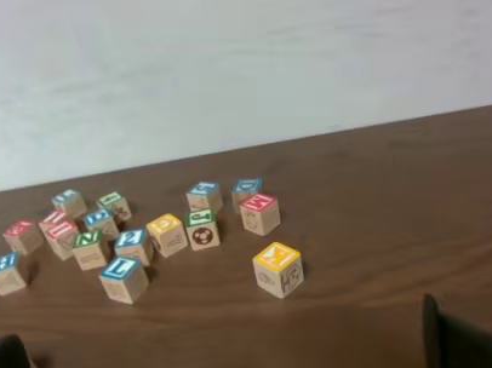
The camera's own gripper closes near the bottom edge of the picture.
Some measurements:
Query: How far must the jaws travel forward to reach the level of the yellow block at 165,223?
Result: Roughly 29.7 centimetres ahead of the tips.
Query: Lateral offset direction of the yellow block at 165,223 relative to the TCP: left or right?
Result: Left, no doubt.
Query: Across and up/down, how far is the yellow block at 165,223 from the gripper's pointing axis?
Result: The gripper should go 5.3 centimetres to the left and 10.5 centimetres down.
